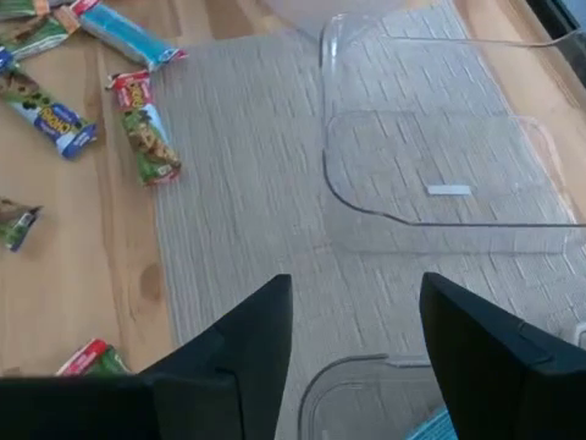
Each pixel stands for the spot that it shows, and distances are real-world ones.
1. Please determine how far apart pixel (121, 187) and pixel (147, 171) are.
3.0 centimetres
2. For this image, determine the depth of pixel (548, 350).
6.0 centimetres
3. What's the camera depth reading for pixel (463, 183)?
36.2 centimetres
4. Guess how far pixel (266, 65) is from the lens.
41.7 centimetres
